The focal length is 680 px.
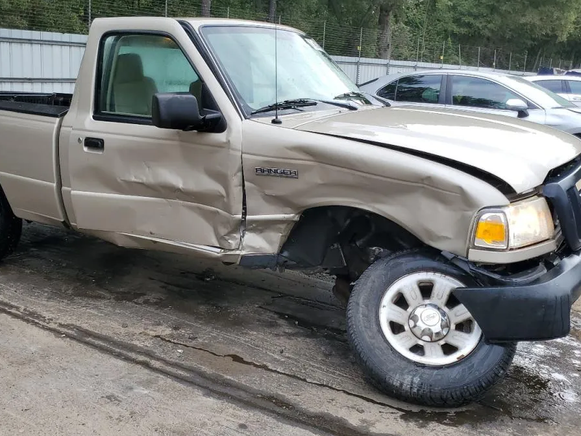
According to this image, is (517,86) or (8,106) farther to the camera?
(517,86)

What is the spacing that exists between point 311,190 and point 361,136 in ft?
1.33

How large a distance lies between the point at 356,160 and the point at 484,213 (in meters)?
0.72

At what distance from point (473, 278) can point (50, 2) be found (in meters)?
17.8

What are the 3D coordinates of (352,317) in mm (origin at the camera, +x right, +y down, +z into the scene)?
(334, 536, 3708)

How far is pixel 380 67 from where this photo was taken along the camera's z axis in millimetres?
28616

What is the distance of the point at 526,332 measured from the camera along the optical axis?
3.28 m

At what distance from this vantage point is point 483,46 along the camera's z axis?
1867 inches

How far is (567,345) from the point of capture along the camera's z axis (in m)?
4.59

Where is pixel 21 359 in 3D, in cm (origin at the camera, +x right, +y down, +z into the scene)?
(-159, 84, 394)

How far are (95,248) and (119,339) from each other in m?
2.22

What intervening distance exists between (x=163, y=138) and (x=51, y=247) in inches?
103

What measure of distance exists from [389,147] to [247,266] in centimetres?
117

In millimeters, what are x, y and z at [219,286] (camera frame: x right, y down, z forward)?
(-561, 545, 5369)

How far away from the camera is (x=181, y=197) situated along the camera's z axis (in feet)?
14.1

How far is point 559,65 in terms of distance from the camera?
183 feet

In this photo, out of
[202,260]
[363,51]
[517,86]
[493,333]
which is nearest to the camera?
[493,333]

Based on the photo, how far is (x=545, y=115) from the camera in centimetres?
962

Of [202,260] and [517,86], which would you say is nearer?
[202,260]

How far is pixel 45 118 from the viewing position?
193 inches

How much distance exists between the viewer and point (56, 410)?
3.40 m

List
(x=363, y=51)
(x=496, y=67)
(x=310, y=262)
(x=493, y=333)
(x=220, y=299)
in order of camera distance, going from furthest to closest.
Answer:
(x=496, y=67) → (x=363, y=51) → (x=220, y=299) → (x=310, y=262) → (x=493, y=333)

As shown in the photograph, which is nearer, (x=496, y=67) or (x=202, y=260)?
(x=202, y=260)
